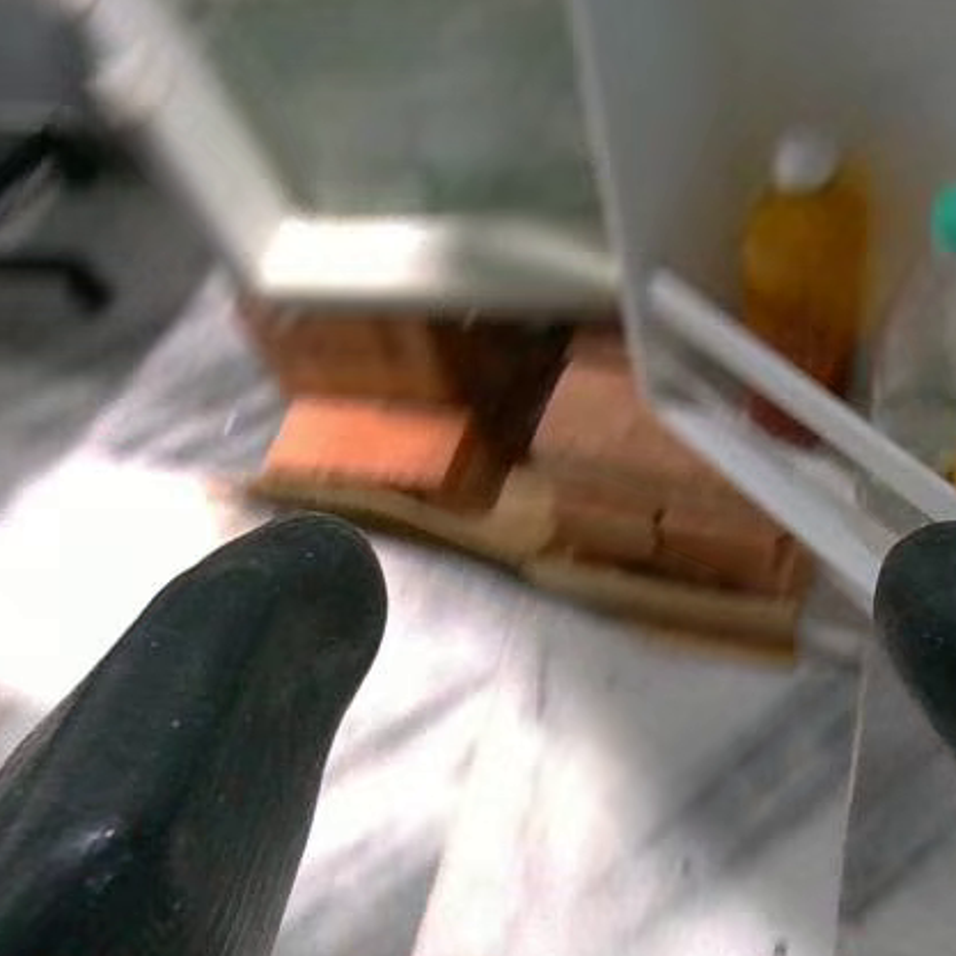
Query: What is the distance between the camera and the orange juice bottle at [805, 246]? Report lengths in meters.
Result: 0.463 meters
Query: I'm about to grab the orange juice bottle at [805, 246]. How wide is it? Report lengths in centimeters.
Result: 6.1 centimeters
